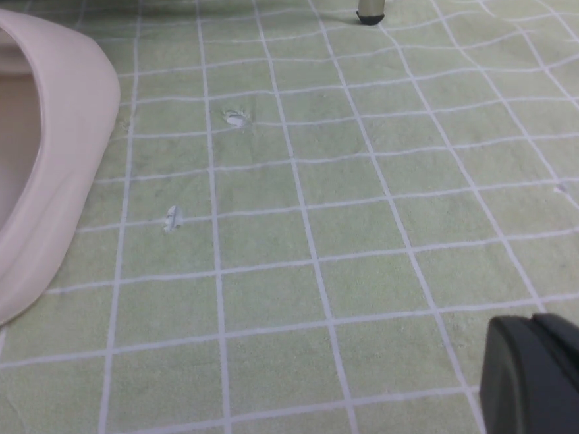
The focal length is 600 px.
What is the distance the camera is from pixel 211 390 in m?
0.244

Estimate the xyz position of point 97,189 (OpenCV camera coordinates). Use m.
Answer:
(-0.109, -0.016, 0.337)

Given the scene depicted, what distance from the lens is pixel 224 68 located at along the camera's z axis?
1.418 ft

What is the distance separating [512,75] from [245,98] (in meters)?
0.185

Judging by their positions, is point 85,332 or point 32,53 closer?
point 85,332

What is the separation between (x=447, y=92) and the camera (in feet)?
1.328

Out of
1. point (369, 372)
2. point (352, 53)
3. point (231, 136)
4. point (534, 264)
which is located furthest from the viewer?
point (352, 53)

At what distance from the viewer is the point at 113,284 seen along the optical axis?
28.6cm

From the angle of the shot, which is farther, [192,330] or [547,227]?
[547,227]

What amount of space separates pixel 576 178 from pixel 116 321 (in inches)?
10.14

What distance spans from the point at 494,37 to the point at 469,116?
11.2cm

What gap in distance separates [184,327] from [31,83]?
0.702 ft

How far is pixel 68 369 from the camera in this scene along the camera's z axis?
25.2cm

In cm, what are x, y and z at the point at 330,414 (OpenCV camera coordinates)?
(1.6, 7.8, 23.6)

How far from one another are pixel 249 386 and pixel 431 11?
1.197ft

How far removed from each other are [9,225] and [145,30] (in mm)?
262

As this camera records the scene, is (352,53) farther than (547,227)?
Yes

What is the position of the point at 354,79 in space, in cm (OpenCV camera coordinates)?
(4.5, -9.6, 41.8)

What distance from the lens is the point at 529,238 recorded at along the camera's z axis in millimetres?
304

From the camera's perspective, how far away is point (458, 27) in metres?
0.469

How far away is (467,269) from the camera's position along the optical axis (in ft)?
0.952

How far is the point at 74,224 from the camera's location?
304mm

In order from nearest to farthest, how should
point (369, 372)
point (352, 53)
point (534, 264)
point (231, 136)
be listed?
1. point (369, 372)
2. point (534, 264)
3. point (231, 136)
4. point (352, 53)
